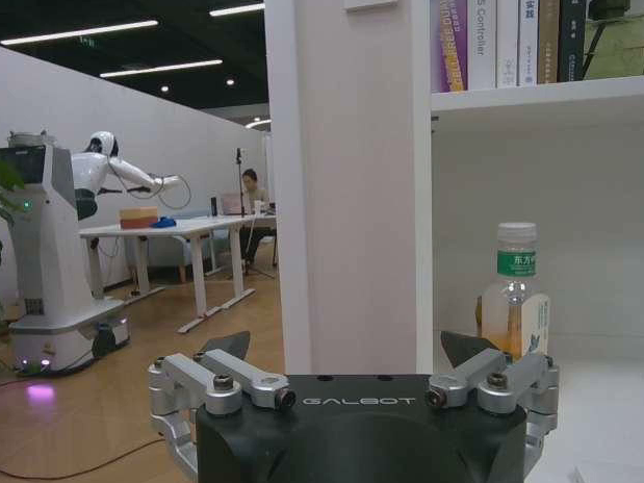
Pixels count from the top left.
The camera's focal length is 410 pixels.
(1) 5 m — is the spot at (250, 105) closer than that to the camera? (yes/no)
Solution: no
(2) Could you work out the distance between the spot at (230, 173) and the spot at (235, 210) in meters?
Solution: 2.46 m
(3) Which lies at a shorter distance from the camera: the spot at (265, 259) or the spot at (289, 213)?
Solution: the spot at (289, 213)
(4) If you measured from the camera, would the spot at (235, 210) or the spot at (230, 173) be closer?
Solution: the spot at (235, 210)
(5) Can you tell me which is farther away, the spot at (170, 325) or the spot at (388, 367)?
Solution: the spot at (170, 325)
